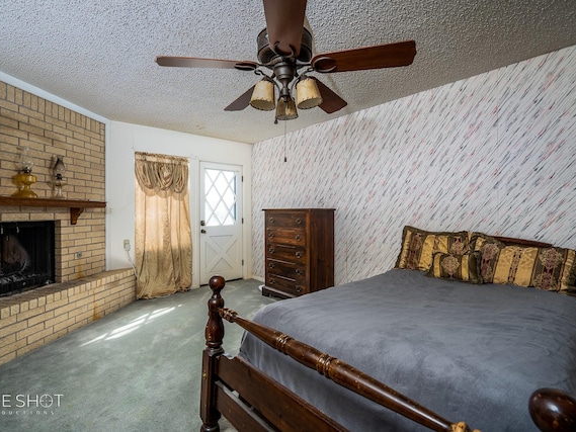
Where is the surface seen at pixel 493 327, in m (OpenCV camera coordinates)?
(0.90, 0.49, 1.27)

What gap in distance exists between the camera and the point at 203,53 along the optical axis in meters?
2.13

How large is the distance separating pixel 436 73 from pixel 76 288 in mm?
3958

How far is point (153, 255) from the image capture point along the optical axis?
3.90 meters

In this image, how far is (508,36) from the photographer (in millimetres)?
2000

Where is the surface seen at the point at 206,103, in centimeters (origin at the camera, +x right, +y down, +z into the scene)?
(-89, -122, 310)

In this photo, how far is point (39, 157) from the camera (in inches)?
110

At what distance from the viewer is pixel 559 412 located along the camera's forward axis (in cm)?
49

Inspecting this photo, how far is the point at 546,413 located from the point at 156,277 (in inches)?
163

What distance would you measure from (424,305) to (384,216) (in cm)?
169

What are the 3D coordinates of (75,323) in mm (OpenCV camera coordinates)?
(-2110, 1064, 2804)

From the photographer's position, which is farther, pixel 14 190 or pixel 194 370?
pixel 14 190

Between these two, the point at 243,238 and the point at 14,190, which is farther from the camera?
the point at 243,238

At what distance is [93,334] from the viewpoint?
270 centimetres

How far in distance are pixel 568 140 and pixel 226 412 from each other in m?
2.93

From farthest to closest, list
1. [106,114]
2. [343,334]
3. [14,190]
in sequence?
[106,114] → [14,190] → [343,334]

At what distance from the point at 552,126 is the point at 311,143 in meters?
2.48

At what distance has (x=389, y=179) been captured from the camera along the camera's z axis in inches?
125

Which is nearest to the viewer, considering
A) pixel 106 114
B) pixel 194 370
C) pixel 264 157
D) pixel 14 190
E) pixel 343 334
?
pixel 343 334

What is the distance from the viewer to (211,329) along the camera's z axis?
147cm

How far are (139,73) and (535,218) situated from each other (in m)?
3.46

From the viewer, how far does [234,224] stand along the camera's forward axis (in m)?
4.83

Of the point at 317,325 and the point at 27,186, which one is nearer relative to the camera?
the point at 317,325
